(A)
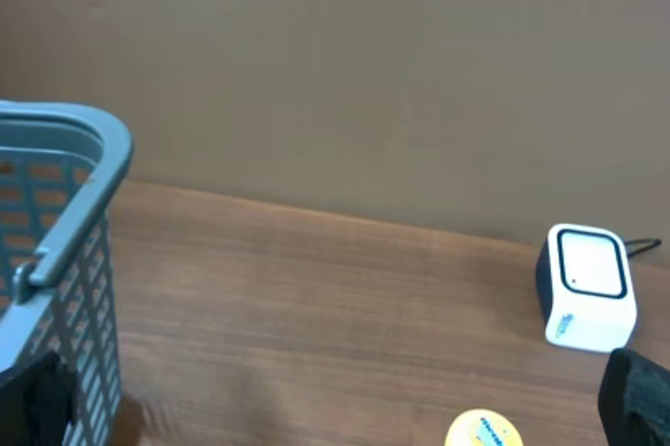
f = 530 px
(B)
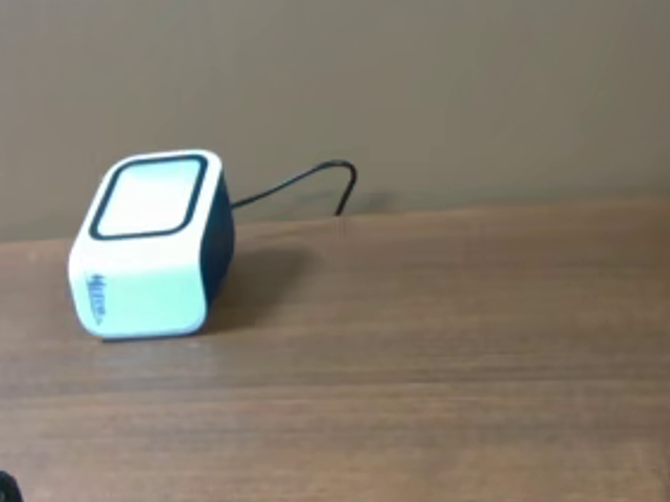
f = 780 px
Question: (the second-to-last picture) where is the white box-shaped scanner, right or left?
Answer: right

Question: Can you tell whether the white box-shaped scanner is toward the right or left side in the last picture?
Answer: left

